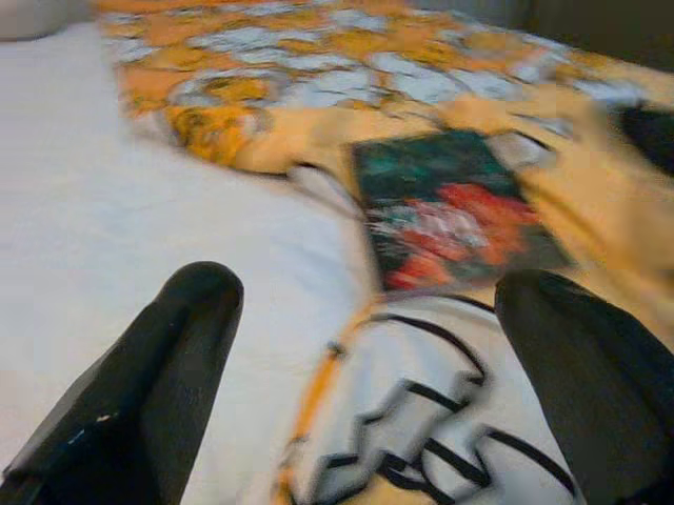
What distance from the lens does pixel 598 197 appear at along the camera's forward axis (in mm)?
331

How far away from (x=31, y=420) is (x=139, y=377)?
0.246 meters

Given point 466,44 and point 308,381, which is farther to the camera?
point 466,44

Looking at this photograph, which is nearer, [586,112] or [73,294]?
[73,294]

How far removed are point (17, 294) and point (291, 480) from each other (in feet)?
0.833

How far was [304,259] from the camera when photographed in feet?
1.140

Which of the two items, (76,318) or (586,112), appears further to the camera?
(586,112)

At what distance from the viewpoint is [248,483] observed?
0.729ft

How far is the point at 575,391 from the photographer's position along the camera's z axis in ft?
0.246

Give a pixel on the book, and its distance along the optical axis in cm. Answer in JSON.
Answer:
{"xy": [448, 205], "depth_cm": 35.1}

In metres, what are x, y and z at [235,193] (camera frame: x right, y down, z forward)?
(-0.104, -0.062, 0.420)

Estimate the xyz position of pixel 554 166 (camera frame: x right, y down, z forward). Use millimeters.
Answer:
(180, -75, 356)

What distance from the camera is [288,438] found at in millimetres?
236

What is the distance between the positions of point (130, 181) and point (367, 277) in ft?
0.919

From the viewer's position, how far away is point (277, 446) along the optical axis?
0.769 feet

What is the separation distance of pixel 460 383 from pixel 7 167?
1.677 ft

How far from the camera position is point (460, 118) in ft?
1.472

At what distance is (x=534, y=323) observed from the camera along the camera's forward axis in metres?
0.088
